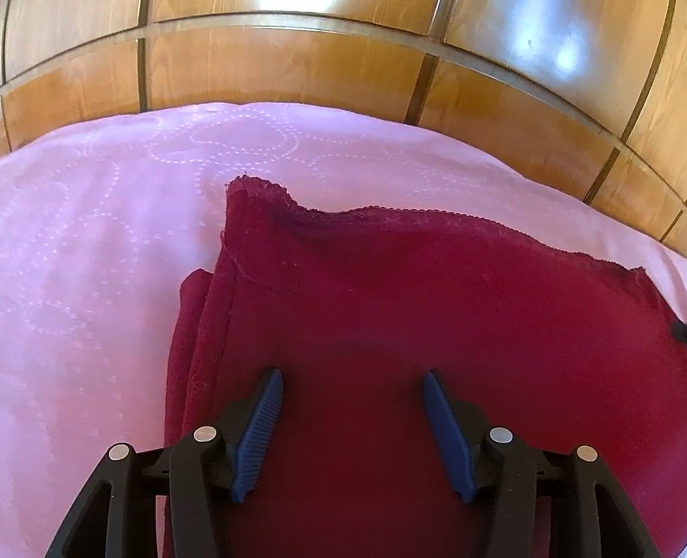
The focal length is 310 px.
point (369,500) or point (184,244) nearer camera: point (369,500)
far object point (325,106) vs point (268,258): point (325,106)
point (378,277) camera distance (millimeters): 147
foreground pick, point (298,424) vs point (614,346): point (298,424)
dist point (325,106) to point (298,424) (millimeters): 385
